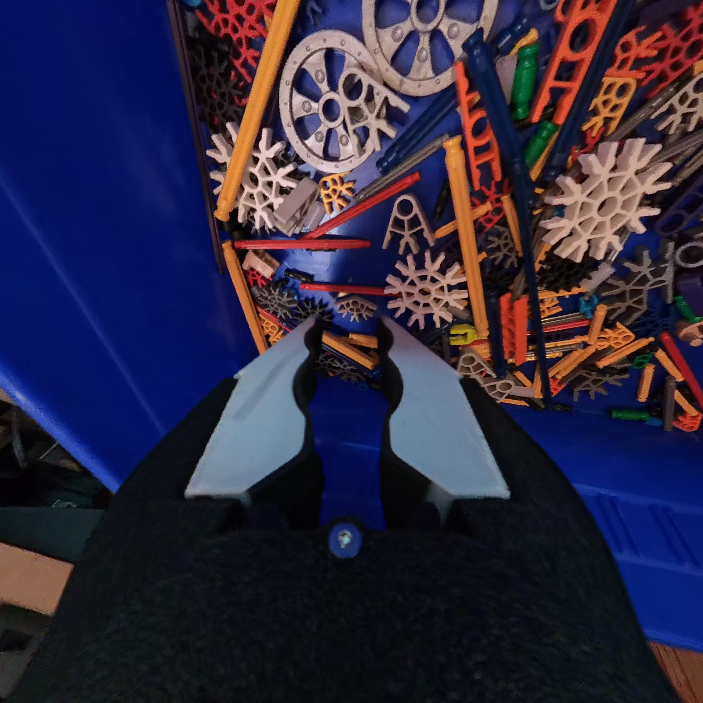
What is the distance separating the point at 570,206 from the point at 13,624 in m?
2.646

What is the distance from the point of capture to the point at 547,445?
0.161 m

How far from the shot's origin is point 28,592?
236mm

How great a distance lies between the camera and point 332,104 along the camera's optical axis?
0.349 feet

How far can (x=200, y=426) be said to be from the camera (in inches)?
3.07

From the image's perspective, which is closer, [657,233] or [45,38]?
[45,38]

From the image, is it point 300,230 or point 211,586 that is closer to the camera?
point 211,586

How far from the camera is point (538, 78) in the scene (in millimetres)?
94

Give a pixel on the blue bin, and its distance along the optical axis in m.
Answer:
[95,228], 0.088 m

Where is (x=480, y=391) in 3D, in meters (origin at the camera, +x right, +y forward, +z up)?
(0.039, 0.089, -0.012)

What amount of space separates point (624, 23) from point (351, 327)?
0.137m

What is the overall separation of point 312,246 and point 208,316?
61 millimetres

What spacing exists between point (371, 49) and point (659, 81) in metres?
0.088

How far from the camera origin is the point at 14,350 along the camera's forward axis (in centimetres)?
7.6

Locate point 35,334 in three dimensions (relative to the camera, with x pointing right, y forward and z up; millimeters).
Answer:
(-85, 80, 5)

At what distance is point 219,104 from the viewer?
4.31 inches

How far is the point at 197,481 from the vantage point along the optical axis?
0.065m

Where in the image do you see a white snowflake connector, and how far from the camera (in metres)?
(426, 291), 0.142 metres

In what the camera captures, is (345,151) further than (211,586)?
Yes
